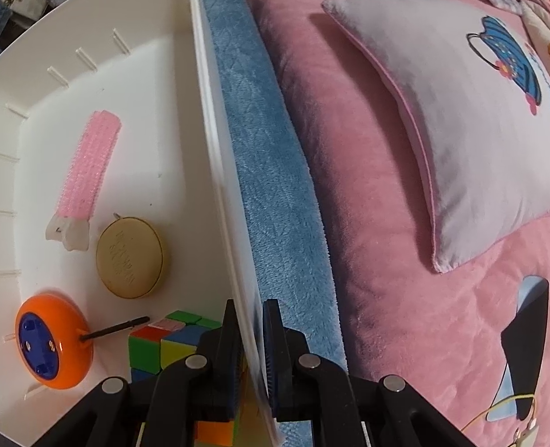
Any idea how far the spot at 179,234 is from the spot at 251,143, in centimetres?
7.6 centimetres

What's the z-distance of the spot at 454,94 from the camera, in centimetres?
22.3 centimetres, roughly.

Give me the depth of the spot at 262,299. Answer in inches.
6.2 inches or so.

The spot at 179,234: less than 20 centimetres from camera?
yes

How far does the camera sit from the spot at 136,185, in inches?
6.9 inches.

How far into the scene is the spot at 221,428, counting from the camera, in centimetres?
The depth is 9.9 centimetres.

